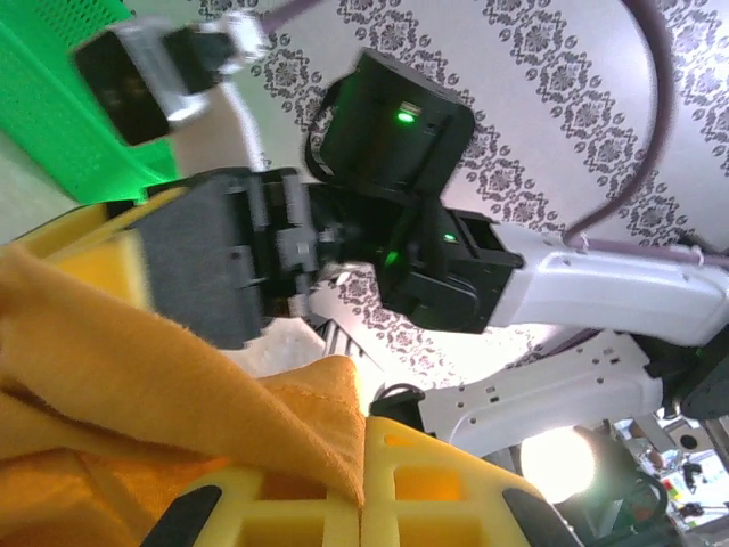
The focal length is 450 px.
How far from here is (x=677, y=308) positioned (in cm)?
31.2

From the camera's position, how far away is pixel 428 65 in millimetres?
573

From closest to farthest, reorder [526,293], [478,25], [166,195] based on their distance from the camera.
[166,195], [526,293], [478,25]

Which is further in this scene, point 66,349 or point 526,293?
point 526,293

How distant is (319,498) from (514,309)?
0.26 meters

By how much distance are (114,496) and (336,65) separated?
23.43 inches

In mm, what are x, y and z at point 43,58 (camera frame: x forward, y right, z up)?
(541, -382, 267)

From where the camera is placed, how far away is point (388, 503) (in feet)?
0.20

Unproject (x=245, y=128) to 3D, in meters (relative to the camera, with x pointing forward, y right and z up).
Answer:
(0.187, -0.047, 0.062)

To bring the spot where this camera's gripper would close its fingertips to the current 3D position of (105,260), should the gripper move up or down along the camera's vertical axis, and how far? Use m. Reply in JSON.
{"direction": "up", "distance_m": 0.039}

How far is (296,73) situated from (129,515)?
602 millimetres

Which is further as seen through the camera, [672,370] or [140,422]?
[672,370]

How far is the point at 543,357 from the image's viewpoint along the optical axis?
740mm

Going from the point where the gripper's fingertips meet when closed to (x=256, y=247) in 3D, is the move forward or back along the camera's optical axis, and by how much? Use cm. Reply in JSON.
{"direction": "forward", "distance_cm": 8.0}

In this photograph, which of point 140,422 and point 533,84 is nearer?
point 140,422

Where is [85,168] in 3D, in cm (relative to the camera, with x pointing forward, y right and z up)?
(41.4, -25.3, 10.2)

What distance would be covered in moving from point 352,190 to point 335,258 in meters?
0.04

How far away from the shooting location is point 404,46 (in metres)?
0.57

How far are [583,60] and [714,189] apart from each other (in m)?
0.26

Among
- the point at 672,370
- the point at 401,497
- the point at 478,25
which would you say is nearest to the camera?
the point at 401,497

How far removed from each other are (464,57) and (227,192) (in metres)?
0.51

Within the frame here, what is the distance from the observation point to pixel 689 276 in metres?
0.31

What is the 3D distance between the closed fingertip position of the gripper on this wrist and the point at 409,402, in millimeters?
342

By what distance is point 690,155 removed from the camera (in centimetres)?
58.9

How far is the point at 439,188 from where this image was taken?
23.8 centimetres

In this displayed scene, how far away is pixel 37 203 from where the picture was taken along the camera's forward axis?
15.91 inches

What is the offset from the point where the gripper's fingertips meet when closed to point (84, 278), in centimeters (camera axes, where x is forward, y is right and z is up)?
(2.2, -7.2, 3.4)
